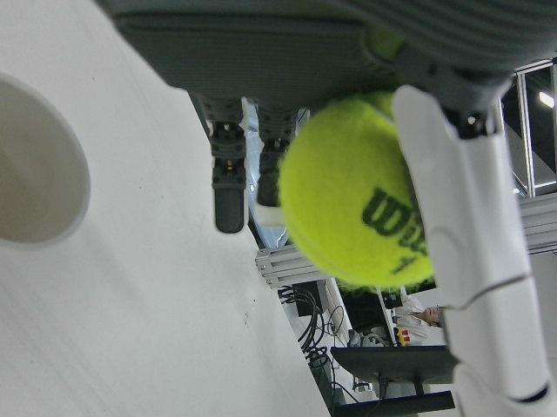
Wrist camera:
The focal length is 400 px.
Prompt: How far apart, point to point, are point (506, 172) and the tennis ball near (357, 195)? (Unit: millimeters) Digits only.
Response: 31

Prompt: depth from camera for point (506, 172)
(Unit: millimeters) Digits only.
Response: 78

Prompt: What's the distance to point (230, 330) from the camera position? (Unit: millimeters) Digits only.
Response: 537

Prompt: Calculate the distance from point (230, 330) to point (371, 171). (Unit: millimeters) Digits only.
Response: 485

